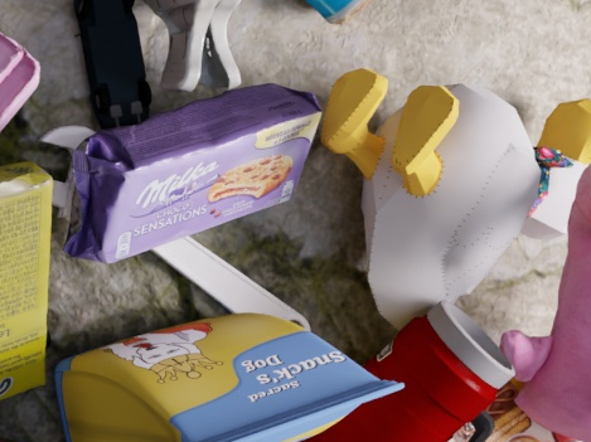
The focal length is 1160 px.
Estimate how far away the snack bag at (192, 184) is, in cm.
83.5
